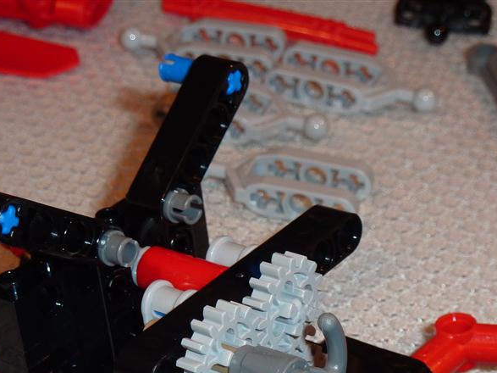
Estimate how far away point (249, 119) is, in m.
0.35
